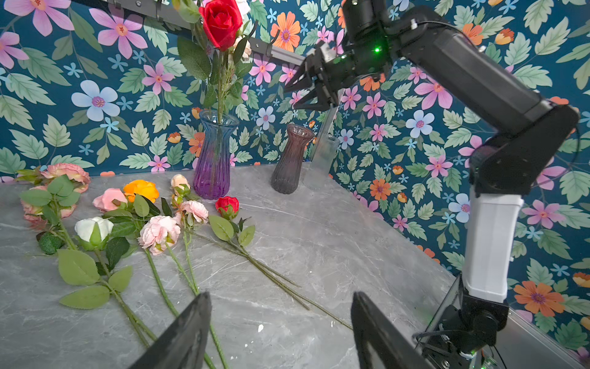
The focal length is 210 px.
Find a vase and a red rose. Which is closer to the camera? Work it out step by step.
Vase: at (212, 171), depth ≈ 57.8 cm
Red rose: at (222, 17), depth ≈ 30.3 cm
Compare the depths: 30.3 < 57.8
Closer: red rose
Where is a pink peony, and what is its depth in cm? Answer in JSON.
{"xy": [103, 204], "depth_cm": 44.3}
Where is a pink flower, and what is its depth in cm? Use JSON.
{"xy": [41, 23], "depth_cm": 39.8}
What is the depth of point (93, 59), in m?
0.464
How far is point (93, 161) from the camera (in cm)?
55.9
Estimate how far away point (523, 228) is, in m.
0.575
